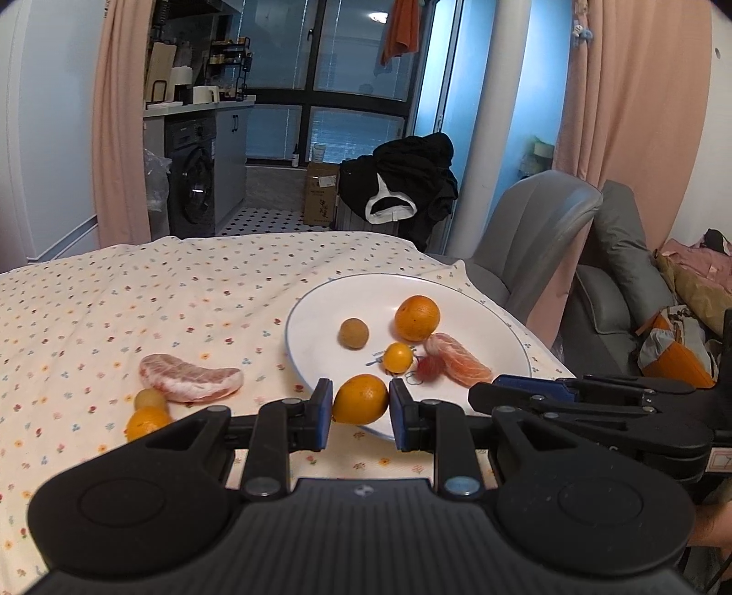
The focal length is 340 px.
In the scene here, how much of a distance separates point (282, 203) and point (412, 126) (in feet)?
3.933

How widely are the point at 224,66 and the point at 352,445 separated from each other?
112.74 inches

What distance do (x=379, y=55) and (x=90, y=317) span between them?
2.709m

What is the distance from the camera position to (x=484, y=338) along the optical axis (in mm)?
314

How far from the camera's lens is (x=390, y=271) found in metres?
0.447

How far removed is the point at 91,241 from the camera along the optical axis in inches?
34.05

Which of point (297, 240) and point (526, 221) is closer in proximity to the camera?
point (297, 240)

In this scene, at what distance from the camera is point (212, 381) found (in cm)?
22.7

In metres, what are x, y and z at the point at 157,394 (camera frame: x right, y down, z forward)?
(-0.144, 0.062, 0.202)

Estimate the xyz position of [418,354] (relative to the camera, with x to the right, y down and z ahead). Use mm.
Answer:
(51, 44, 309)

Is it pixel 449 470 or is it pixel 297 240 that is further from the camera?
pixel 297 240

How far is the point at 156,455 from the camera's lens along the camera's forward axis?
61 mm

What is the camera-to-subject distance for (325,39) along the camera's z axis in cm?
200.9

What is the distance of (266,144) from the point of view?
8.152 feet

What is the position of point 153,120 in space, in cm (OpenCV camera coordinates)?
(-89.5, -79.6, 108.9)

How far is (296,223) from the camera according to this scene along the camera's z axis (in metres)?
2.448

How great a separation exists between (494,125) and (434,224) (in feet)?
1.450

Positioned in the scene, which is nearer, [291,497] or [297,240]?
[291,497]

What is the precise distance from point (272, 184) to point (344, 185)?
1.659 m

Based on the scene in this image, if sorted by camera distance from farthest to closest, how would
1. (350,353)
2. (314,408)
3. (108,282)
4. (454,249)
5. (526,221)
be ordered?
(454,249) > (526,221) > (108,282) > (350,353) > (314,408)

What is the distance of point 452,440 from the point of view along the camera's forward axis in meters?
0.079

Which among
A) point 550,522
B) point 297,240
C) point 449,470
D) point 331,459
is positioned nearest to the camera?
point 550,522

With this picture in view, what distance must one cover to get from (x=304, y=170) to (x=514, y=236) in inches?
73.49
